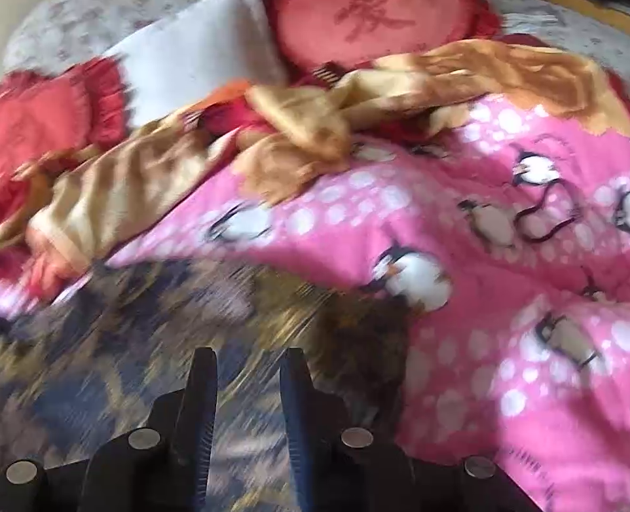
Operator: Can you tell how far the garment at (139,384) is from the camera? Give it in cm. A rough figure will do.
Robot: ~19 centimetres
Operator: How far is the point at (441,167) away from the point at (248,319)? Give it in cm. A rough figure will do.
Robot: ~24 centimetres
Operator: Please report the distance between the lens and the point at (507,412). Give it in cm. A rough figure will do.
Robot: ~17 centimetres
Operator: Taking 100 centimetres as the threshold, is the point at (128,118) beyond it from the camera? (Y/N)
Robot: N
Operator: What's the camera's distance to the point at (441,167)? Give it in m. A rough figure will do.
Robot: ~0.35 metres
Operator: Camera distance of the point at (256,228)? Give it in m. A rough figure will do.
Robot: ~0.27 metres
